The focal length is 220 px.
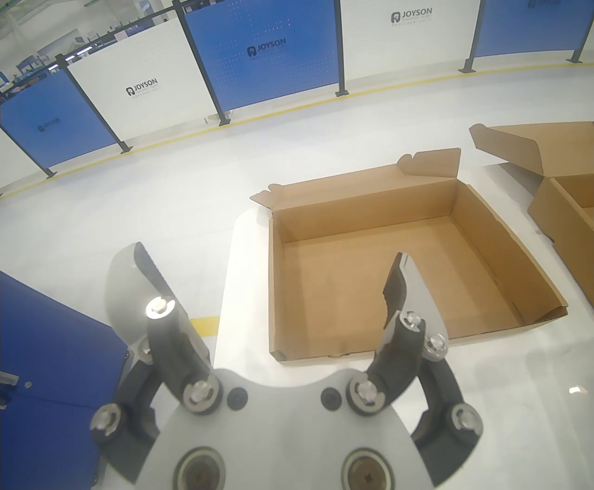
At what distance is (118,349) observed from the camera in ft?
3.290

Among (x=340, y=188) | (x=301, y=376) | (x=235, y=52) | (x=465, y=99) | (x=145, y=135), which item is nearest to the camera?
(x=301, y=376)

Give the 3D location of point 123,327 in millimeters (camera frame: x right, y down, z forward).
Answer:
(-59, 30, 78)

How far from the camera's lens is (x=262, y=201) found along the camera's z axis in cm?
41.4

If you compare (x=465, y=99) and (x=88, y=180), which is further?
(x=88, y=180)

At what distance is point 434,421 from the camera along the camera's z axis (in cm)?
6.4

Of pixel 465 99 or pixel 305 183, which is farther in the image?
pixel 465 99

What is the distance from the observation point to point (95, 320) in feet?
3.005

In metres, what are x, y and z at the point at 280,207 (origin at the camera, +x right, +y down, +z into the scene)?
(-0.011, -0.068, 0.396)

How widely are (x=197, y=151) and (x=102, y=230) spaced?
49.15 inches

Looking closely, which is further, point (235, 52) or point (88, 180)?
point (88, 180)

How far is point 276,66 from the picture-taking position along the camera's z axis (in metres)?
2.372

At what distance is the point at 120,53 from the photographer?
7.088 feet

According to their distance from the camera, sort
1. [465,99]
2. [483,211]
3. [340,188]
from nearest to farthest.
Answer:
[483,211]
[340,188]
[465,99]

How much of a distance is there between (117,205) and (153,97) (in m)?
1.464

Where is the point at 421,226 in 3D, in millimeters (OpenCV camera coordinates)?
(232, -34, 379)

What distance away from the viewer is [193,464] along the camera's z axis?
48 mm

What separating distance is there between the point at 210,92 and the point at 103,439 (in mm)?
3244

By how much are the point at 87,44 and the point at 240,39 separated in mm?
1687

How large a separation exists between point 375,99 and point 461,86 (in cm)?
89.7

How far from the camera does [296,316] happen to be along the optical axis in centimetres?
32.6

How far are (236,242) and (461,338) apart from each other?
14.89 inches

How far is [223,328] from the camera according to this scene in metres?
0.338
